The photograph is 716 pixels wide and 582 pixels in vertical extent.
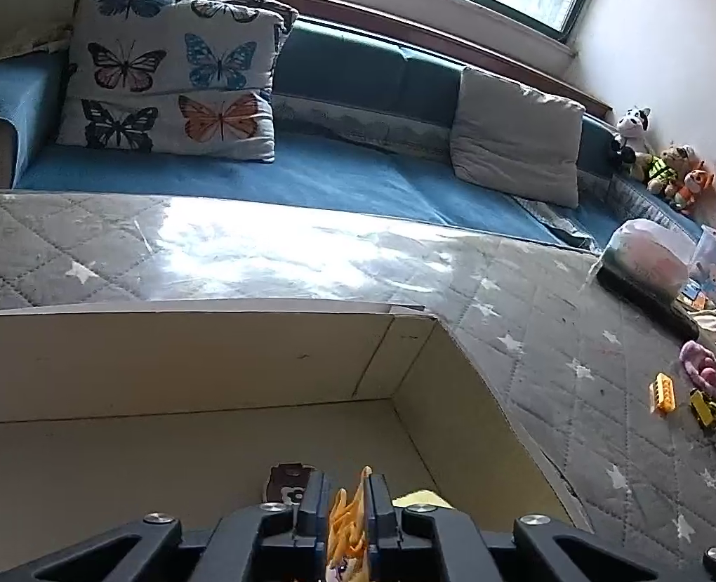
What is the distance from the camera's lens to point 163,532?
0.266 feet

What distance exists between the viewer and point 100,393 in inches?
8.98

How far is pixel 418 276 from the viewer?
46.8cm

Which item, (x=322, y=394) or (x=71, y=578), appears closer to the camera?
(x=71, y=578)

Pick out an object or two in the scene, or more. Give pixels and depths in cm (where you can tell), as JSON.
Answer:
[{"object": "doll", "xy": [346, 526]}, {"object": "box", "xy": [174, 364], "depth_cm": 23.8}, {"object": "desk", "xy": [272, 259], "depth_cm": 41.6}]

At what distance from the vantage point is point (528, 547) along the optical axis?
8.3cm

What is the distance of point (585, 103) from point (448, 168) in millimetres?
1159

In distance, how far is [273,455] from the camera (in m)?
0.259

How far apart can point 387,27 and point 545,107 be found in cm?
72.4

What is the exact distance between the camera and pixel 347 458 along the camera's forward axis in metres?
0.274

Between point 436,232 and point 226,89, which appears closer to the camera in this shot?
point 436,232

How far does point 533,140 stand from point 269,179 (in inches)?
45.62

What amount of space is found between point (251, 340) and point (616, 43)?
119.22 inches

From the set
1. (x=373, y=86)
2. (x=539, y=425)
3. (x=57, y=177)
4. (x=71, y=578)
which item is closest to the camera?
(x=71, y=578)

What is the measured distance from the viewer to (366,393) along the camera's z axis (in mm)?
310

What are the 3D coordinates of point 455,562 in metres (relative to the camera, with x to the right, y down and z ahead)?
(0.017, 0.045, 0.078)

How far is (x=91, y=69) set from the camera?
121.3cm

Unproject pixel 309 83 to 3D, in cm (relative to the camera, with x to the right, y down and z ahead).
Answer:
(-16.1, -72.1, 170.7)
